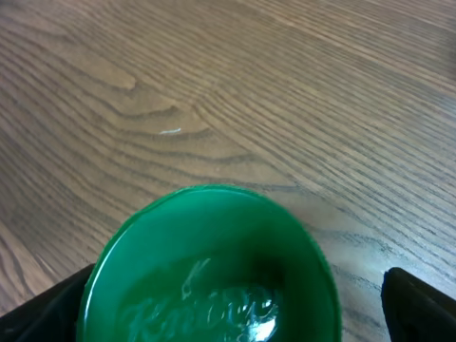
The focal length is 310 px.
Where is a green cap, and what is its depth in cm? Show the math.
Position in the image: (211, 274)
Edges: (97, 263), (326, 263)
Size in pixels = 326 - 97 = 229 px
Physical size ≈ 5.8 cm
Depth = focal length * physical size / size in pixels = 310 * 5.8 / 229 = 7.9 cm
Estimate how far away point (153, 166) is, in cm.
18.6
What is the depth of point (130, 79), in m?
0.213
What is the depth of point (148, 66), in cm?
21.4
